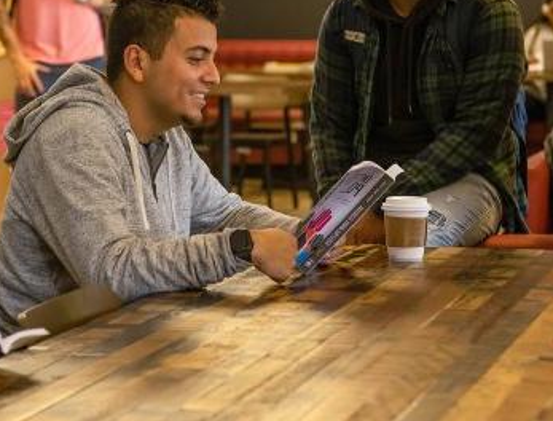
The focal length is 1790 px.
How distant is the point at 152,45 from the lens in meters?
3.69

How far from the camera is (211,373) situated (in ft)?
8.40

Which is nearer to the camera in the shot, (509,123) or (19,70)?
(509,123)

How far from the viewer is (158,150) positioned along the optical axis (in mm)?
3751

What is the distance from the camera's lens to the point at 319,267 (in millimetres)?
3661

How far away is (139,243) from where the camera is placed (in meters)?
3.32

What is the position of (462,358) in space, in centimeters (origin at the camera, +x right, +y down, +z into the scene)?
(28, 22, 270)

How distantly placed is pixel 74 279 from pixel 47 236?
0.40ft

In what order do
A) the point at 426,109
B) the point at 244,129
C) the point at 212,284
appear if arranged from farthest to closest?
the point at 244,129 > the point at 426,109 > the point at 212,284

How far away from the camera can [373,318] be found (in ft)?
10.1

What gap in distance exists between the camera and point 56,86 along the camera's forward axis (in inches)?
144

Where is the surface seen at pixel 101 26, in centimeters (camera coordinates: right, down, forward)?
(-86, -90, 872)

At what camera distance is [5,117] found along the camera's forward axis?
31.6 feet

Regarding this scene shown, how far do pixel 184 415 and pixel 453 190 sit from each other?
2741 millimetres

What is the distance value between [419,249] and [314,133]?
145cm

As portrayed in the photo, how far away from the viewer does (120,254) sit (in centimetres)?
329

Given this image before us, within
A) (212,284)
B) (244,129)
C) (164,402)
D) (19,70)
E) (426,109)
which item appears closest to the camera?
(164,402)

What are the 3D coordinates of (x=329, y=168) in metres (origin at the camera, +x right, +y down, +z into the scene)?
(0.15, -0.12, 5.13)

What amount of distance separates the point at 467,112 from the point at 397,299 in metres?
1.76

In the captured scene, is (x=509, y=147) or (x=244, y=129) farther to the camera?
(x=244, y=129)

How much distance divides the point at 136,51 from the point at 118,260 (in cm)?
58

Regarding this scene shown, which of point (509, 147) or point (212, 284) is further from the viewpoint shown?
point (509, 147)

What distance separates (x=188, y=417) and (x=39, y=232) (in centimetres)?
128
